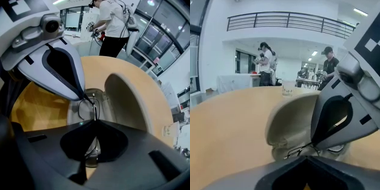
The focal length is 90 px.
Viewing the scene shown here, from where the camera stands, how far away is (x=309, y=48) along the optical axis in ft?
13.292

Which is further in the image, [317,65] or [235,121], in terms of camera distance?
[317,65]

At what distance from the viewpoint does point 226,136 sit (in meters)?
0.173

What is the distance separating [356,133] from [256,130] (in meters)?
0.196

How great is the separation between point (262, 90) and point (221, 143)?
458mm

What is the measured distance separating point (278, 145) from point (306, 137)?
0.167 ft

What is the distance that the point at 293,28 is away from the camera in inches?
133.78

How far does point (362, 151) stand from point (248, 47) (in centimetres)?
565.8

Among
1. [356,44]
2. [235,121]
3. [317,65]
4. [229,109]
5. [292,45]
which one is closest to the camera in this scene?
[356,44]

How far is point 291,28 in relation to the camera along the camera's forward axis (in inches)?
134.15

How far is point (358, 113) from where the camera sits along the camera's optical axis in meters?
0.083

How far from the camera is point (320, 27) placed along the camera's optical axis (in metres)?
3.244

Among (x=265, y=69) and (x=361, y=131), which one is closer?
(x=361, y=131)

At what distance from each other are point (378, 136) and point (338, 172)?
0.280m

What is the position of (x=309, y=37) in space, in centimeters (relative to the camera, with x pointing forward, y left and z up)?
(341.0, -90.4, 233.9)

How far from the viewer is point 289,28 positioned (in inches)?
134.66

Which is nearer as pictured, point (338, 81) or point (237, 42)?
point (338, 81)

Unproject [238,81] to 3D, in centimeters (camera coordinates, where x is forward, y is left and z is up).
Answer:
(206.9, 105.9, 31.8)

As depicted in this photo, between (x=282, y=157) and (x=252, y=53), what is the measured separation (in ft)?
19.022

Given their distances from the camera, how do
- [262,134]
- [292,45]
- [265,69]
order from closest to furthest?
[262,134] < [265,69] < [292,45]

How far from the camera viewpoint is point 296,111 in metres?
0.148

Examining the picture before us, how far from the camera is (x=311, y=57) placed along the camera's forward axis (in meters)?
4.596

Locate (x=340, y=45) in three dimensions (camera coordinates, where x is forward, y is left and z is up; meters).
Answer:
(3.282, -2.230, 2.186)
